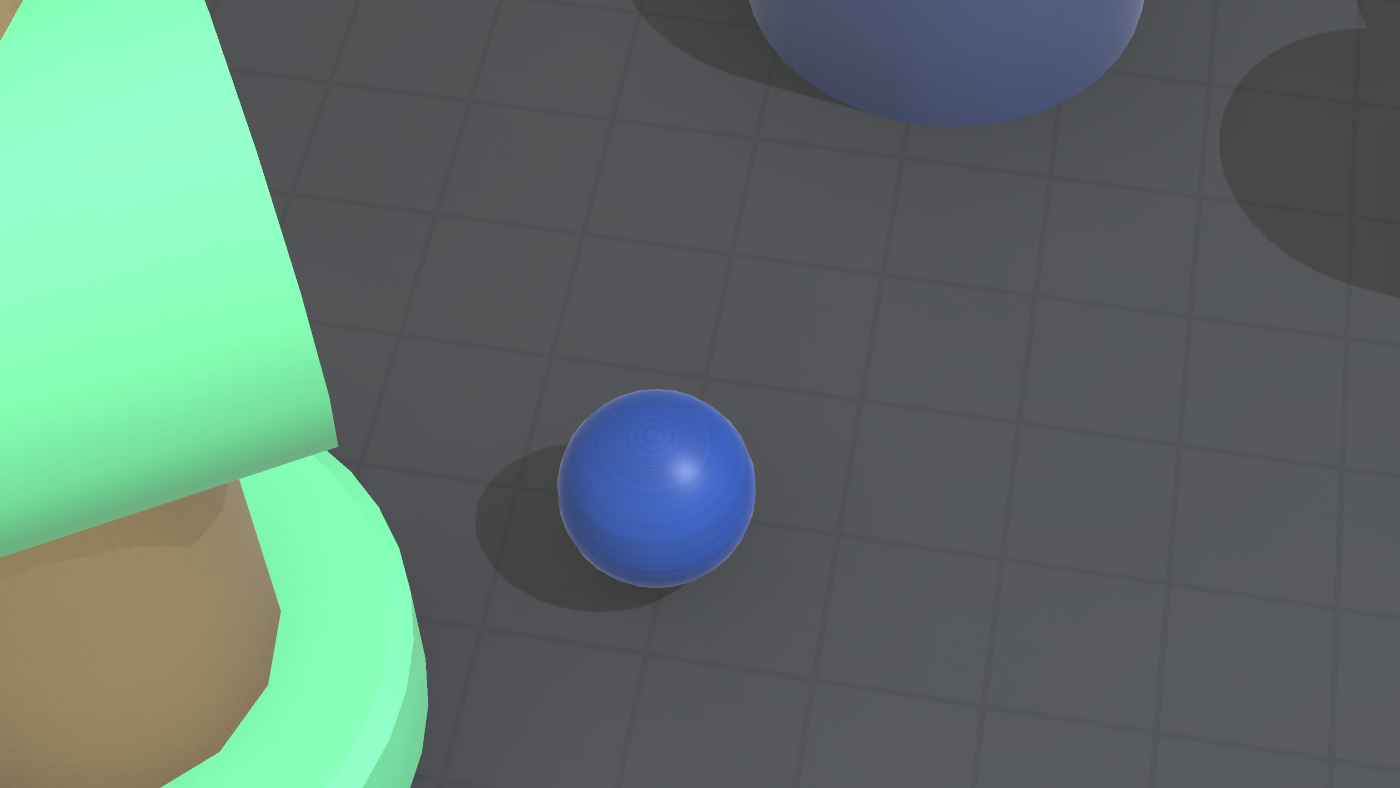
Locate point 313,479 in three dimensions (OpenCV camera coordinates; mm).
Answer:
(-75, 17, 473)

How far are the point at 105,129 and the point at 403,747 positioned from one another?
173mm

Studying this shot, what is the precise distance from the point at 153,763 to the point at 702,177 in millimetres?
198

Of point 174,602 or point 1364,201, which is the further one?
point 1364,201

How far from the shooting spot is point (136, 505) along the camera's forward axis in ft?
1.16

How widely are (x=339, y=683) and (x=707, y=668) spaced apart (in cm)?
7.9

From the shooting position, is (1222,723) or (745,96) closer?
(1222,723)

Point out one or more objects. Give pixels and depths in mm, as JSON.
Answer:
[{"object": "ball", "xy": [656, 488], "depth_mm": 469}]

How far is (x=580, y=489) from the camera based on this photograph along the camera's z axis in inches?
18.72

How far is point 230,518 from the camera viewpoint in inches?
16.26

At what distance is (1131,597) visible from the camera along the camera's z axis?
49.7 centimetres

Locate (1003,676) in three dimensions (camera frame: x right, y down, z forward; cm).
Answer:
(6.1, 5.7, 48.7)

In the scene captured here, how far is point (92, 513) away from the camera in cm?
35.0

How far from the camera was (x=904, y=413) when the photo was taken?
52.2 cm

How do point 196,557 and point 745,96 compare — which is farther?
point 745,96

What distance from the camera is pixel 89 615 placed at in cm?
38.5

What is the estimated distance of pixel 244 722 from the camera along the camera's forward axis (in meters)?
0.44

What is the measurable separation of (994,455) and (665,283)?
3.30 inches
